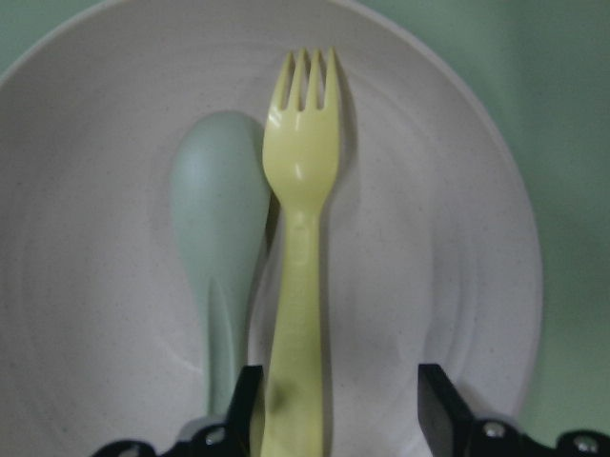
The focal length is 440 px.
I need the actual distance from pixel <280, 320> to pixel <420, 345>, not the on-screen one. Approx. 52 mm
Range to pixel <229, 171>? Approx. 149 mm
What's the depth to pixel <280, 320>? Approx. 155 mm
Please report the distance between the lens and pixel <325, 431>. Approx. 165 mm
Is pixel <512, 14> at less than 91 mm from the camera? Nope
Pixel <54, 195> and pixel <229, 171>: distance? Approx. 68 mm
